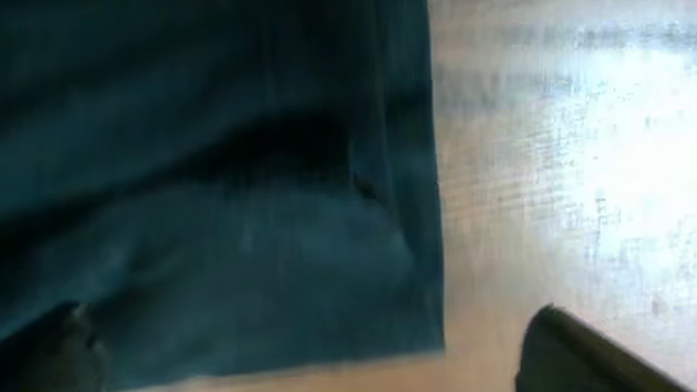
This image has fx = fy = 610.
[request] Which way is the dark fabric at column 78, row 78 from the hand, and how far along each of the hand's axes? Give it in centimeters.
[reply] 4.8 centimetres to the left, 2.6 centimetres up and 4.5 centimetres forward, relative to the hand.
